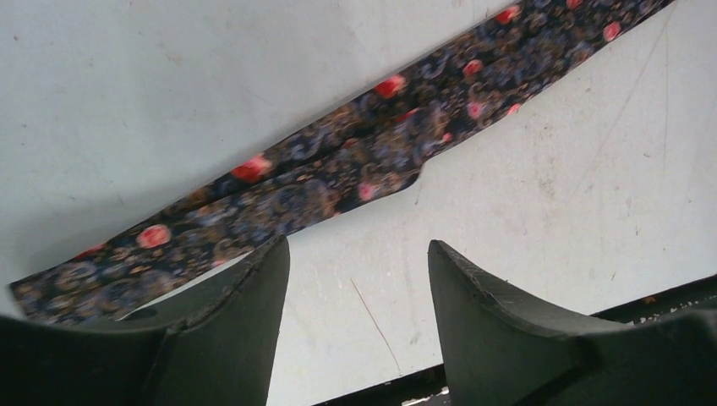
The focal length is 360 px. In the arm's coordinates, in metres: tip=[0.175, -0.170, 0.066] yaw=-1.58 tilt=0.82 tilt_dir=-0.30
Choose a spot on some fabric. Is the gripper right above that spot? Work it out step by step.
Fabric: at (352, 160)
Where the gripper would land: (325, 223)
Gap right in the image ≈ 0.015 m
Gap up in the image ≈ 0.036 m
Image right, in the arm's axes = (cos(yaw), sin(yaw)) = (cos(-1.58), sin(-1.58)) = (-0.009, -1.000)
Image up, in the arm's axes = (-sin(yaw), cos(yaw)) = (1.000, -0.009)
Move = gap right × image right + gap up × image up = 0.015 × (-0.009, -1.000) + 0.036 × (1.000, -0.009) = (0.036, -0.015) m
Goal = tip + move = (0.175, -0.170) + (0.036, -0.015) = (0.211, -0.185) m
Distance to move = √(0.036² + (-0.015)²) = 0.039 m
Lined up (within 0.02 m)? 0.039 ≥ 0.02, so no
